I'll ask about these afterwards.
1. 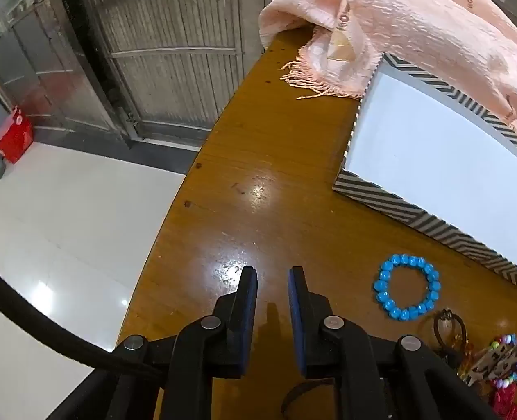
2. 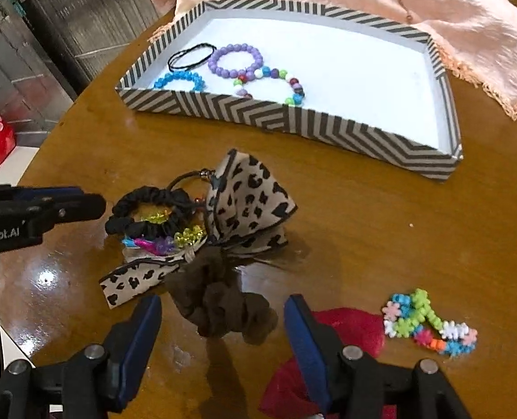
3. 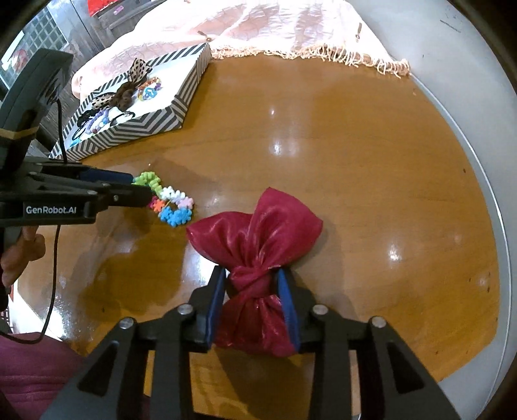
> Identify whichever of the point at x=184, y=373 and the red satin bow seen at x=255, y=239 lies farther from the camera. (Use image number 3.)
red satin bow seen at x=255, y=239
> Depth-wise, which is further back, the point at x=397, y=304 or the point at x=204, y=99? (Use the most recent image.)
point at x=204, y=99
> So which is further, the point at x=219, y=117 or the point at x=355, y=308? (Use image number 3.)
point at x=219, y=117
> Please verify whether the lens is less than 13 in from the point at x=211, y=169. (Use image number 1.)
Yes.
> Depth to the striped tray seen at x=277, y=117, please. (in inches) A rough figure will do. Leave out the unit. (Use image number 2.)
8
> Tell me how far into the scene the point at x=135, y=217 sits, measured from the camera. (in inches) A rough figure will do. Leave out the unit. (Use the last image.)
7
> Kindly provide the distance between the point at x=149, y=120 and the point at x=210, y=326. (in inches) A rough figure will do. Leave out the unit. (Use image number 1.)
53
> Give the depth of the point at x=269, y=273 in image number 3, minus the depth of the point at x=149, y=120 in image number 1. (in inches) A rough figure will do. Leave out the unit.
-42
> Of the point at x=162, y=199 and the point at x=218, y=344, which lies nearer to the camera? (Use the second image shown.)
point at x=218, y=344
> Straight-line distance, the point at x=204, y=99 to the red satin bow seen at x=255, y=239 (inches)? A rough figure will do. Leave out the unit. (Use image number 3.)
8
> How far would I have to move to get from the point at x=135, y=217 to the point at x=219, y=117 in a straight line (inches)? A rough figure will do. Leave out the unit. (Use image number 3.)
6
